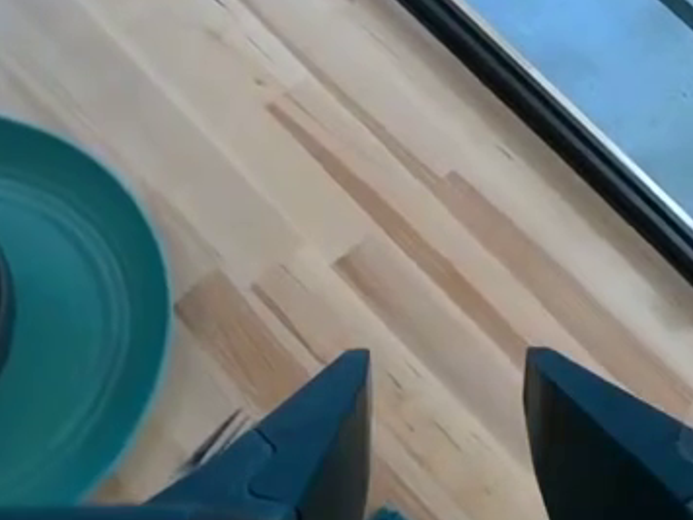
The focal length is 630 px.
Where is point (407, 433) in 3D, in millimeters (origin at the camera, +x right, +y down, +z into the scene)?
(38, 105, 381)

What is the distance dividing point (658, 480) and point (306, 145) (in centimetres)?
39.5

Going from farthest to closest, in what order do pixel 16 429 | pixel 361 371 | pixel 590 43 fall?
pixel 590 43, pixel 16 429, pixel 361 371

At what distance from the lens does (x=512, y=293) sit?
41.9 centimetres

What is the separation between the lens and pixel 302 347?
1.283 feet

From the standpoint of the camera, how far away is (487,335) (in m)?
0.41

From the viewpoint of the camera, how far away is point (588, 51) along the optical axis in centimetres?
164.0

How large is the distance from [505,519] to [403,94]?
295mm

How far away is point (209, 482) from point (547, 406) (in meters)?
0.05

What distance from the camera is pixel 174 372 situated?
1.238 ft

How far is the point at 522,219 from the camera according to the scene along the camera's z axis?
1.438ft

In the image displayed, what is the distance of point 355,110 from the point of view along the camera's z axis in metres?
0.45

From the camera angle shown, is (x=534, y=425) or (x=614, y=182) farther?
(x=614, y=182)

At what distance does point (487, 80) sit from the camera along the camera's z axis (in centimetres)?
46.9

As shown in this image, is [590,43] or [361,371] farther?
[590,43]

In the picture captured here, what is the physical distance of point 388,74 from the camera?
0.47m

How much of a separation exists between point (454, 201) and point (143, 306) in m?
0.21

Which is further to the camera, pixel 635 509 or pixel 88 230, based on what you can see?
pixel 88 230

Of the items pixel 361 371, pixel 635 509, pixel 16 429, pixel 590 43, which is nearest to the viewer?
pixel 635 509

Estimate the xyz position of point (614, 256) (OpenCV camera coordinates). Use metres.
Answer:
(0.191, -0.003, 0.437)

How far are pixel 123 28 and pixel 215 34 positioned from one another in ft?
0.20

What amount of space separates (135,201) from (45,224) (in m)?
0.06

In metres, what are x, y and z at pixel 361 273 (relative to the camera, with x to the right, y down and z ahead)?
(0.011, 0.009, 0.412)
